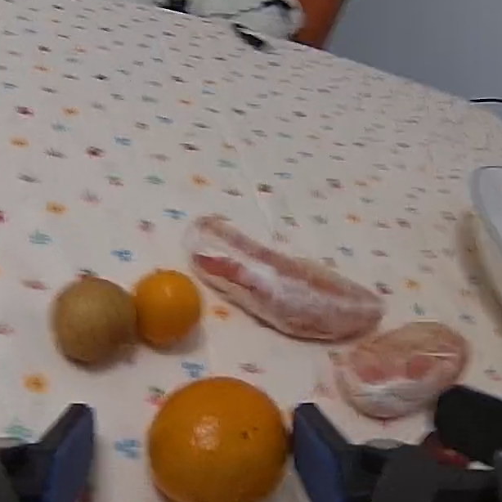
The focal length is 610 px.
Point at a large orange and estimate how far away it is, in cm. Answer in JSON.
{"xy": [217, 441], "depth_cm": 14.4}
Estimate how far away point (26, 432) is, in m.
0.167
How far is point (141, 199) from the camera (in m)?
0.269
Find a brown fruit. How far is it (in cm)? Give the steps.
Location: (95, 319)
Edges: (94, 278), (94, 364)
Apparent size = 364 - 278 = 86 px
Actual size: about 2.7 cm
Depth = focal length * actual size / apparent size = 610 * 2.7 / 86 = 19.2 cm
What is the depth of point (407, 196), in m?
0.370
